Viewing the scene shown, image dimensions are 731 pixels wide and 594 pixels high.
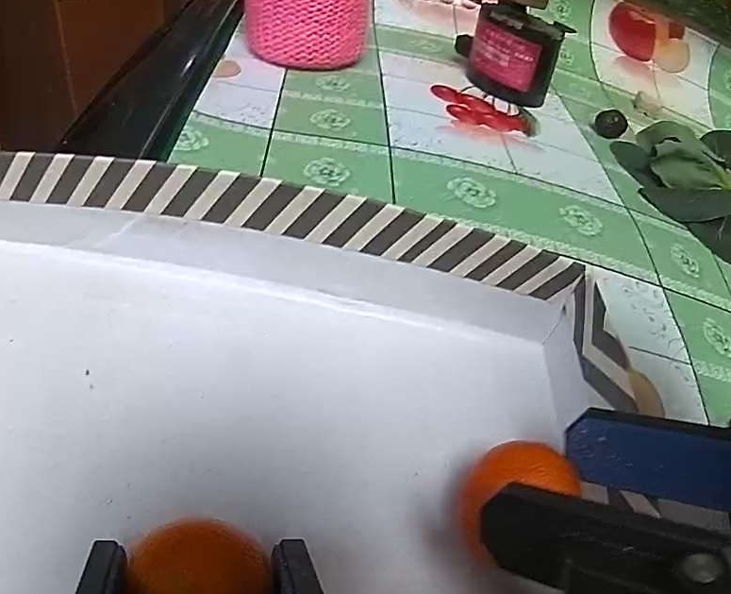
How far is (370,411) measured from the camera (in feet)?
0.53

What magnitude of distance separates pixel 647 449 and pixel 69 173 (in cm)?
17.4

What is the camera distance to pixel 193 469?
134mm

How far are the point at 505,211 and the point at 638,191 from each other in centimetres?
12.0

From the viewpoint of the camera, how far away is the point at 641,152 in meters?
0.34

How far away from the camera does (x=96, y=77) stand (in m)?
1.12

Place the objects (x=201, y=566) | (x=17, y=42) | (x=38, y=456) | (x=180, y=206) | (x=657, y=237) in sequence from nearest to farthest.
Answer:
(x=201, y=566) < (x=38, y=456) < (x=180, y=206) < (x=657, y=237) < (x=17, y=42)

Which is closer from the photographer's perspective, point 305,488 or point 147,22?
point 305,488

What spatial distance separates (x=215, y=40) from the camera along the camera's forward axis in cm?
34.9

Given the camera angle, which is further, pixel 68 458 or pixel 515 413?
pixel 515 413

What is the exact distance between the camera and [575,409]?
173mm

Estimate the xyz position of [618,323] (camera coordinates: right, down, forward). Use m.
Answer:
(0.107, 0.006, 0.229)

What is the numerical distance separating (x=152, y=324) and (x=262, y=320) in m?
0.03

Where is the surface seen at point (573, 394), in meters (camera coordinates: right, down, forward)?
(0.068, 0.027, 0.177)

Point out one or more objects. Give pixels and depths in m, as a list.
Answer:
- white tray (56, 393): 0.137 m
- orange (200, 591): 0.092 m
- dark jar (508, 48): 0.341 m

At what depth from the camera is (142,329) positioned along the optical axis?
0.16 m

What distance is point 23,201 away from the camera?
0.16 m

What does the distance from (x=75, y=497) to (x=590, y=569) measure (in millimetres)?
114
